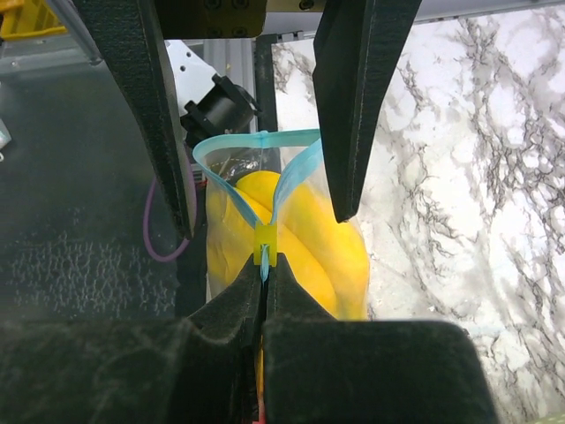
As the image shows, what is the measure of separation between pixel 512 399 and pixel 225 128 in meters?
0.46

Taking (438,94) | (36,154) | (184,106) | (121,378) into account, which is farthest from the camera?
(36,154)

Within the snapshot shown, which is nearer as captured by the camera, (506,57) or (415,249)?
(415,249)

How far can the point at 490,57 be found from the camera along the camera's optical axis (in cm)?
56.5

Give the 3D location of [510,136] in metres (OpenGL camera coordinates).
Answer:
(0.335, 0.116, -0.509)

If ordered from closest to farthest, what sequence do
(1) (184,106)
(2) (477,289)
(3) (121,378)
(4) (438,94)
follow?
(3) (121,378) < (1) (184,106) < (2) (477,289) < (4) (438,94)

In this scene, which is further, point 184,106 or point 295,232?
point 184,106

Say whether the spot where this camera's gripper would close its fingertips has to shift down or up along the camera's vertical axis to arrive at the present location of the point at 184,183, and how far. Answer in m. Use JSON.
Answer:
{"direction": "up", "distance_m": 0.029}

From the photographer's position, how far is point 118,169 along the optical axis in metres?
0.56

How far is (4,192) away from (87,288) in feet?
0.80

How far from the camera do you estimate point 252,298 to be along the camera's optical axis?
92 millimetres

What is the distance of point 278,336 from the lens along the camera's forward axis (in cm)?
3.2

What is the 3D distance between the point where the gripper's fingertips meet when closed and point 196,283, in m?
0.35

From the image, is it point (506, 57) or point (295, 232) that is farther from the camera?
point (506, 57)

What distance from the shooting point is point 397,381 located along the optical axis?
0.03 m

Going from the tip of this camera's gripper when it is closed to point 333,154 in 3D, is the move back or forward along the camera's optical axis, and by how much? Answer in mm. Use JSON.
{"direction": "back", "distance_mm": 25}

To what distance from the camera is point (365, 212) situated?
490 millimetres

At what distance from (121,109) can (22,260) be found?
0.29m

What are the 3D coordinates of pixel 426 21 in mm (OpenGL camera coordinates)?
(255, 347, -616)

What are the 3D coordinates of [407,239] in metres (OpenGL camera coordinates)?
(0.166, -0.034, -0.469)

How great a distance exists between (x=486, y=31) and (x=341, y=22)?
63.5cm

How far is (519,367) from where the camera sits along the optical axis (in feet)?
1.31

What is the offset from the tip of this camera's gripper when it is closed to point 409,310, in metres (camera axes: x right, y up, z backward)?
(0.162, -0.102, -0.286)

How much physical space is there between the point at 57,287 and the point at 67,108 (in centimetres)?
32.9

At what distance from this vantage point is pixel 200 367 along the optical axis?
0.04 metres

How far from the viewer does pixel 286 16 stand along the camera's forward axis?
0.63 m
